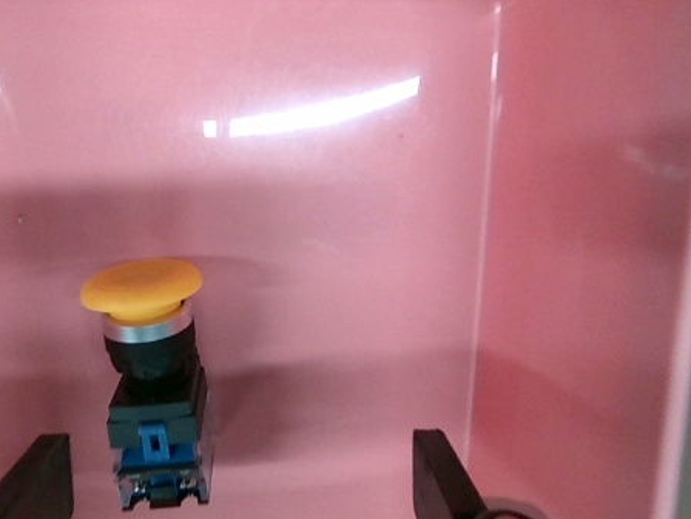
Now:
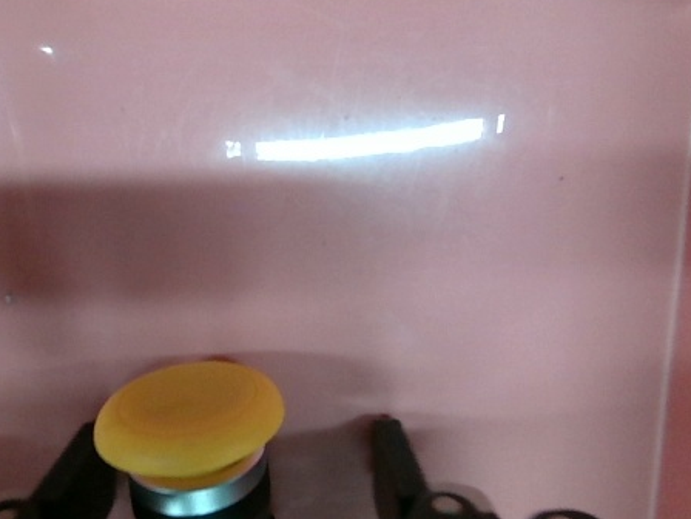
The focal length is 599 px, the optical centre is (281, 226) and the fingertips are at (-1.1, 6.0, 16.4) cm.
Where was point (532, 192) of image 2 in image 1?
[381, 146]
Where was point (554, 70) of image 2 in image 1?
[395, 62]
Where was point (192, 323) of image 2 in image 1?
[148, 236]
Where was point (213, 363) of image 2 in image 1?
[163, 262]
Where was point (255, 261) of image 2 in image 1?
[190, 194]
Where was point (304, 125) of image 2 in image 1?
[222, 100]
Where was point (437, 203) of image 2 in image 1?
[314, 153]
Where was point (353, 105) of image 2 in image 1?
[255, 86]
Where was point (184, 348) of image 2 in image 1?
[144, 253]
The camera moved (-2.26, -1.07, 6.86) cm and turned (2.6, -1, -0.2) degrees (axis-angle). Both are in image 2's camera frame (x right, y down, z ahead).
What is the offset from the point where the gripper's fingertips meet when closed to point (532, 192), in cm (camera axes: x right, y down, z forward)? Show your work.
In image 1: (381, 146)
Lens distortion: small
Corrected for the turn = (381, 146) rotated by (-2.6, 1, 0.2) degrees = (391, 174)
Disparity in x = 391 − 532 = -141 px
Pixels from centre = 391 − 281 = 110 px
Depth = (focal length × move right − pixels from centre × move ahead) / disparity = (599 × (-2.26) − 110 × 6.86) / (-141) = (-1353.74 − 754.6) / (-141) = -2108.34 / (-141) = 15.0 cm
Right of the camera = (x − centre x) × depth / focal length = (532 − 281) × 15.0 / 599 = 6.3 cm
Down from the camera = (y − centre y) × depth / focal length = (192 − 226) × 15.0 / 599 = -0.9 cm
From the fingertips = (right, down, depth) − fingertips = (6.3, -0.9, 15.0) − (-1.1, 6.0, 16.4) = (7.4, -6.9, -1.4) cm
If I closed now, would that point be between the fingertips? no
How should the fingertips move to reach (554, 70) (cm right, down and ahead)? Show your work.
In image 1: (395, 62)
Lens distortion: small
Corrected for the turn = (395, 62) rotated by (-2.6, 1, 0.2) degrees = (405, 91)
Disparity in x = 405 − 554 = -149 px
Pixels from centre = 405 − 281 = 124 px
Depth = (focal length × move right − pixels from centre × move ahead) / disparity = (599 × (-2.26) − 124 × 6.86) / (-149) = (-1353.74 − 850.64) / (-149) = -2204.38 / (-149) = 14.8 cm
Right of the camera = (x − centre x) × depth / focal length = (554 − 281) × 14.8 / 599 = 6.7 cm
Down from the camera = (y − centre y) × depth / focal length = (70 − 226) × 14.8 / 599 = -3.9 cm
From the fingertips = (right, down, depth) − fingertips = (6.7, -3.9, 14.8) − (-1.1, 6.0, 16.4) = (7.8, -9.9, -1.6) cm
If I closed now, would that point be between the fingertips? no
